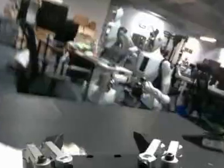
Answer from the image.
Input: Under 4 meters from the camera, the point at <26, 86>? Answer yes or no.
Output: Yes.
Input: Please tell me the depth of the point at <175, 49> as seen from the camera. (in m)
Output: 2.82
Input: I want the one farther from the camera, the point at <126, 114> or the point at <111, 72>.
Output: point at <111, 72>
Input: The point at <114, 119> — depth (m)?
Output: 0.62
Input: What is the distance between the camera and the point at <78, 46> (m)?
Output: 2.45
Input: How far off is the point at <30, 87> from whoever took this picture (m)?
Output: 1.55
